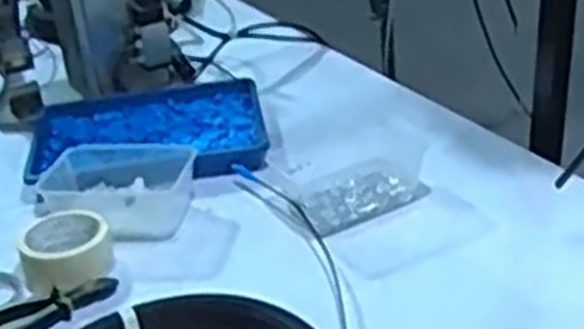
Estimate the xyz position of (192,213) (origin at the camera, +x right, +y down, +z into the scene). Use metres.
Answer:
(-0.125, 0.062, 1.219)

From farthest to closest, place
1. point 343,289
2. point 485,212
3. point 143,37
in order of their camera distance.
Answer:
1. point 143,37
2. point 485,212
3. point 343,289

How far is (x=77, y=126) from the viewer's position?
1424mm

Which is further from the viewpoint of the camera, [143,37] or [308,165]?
[143,37]

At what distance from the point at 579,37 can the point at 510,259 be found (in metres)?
0.340

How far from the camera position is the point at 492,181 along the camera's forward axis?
118.0cm

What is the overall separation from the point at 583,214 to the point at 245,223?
1.332 feet

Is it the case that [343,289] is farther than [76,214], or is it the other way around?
[76,214]

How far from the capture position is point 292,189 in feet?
3.885

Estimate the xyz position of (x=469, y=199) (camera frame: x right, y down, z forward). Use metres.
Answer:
(0.217, 0.043, 1.158)

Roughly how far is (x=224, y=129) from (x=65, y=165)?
0.250 m

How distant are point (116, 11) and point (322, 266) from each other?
0.628 metres

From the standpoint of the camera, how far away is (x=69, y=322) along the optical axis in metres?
1.036

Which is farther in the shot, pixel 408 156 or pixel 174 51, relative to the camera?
pixel 174 51

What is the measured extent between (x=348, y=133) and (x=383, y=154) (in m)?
0.087

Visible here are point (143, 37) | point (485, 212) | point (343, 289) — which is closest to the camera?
point (343, 289)

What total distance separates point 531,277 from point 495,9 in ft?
2.526

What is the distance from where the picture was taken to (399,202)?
1.170 metres

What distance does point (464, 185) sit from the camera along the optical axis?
117.8 centimetres

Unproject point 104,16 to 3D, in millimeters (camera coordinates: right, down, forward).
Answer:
(-290, -230, 1497)

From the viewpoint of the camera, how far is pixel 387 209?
116.5 centimetres

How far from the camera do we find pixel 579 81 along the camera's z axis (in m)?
1.257

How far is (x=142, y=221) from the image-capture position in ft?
3.922
